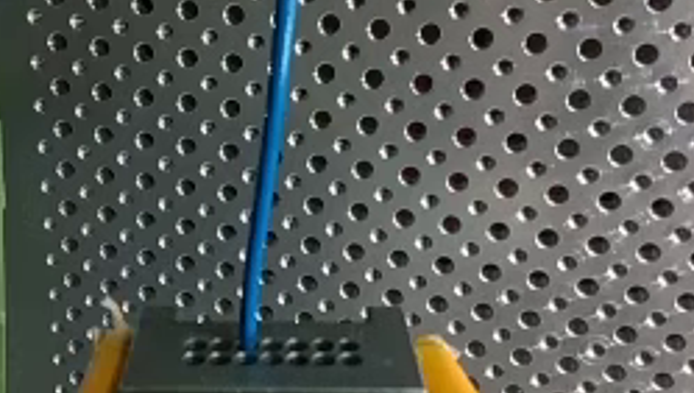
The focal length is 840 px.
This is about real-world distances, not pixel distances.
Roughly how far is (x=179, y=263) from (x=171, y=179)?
4.4 cm

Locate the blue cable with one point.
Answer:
[271,132]

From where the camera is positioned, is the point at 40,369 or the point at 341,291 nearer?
the point at 341,291

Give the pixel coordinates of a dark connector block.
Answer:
[271, 363]

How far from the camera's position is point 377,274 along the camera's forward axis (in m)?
0.389

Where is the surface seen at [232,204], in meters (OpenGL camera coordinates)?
(-0.052, -0.004, -0.383)

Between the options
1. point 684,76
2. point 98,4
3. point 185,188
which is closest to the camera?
point 684,76

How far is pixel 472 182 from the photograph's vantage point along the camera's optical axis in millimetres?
362

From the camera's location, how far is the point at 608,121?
345 millimetres

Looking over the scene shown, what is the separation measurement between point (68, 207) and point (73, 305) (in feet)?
0.177

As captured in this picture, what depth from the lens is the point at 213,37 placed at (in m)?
0.357

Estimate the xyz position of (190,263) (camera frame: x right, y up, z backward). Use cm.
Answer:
(-7.6, -3.2, -40.1)

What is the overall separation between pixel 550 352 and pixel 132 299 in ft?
0.659

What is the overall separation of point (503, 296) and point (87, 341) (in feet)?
0.693

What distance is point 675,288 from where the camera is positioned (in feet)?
1.207

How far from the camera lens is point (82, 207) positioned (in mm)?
395

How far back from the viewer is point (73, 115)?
377 mm

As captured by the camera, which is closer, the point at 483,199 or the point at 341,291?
the point at 483,199

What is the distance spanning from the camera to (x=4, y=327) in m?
0.430
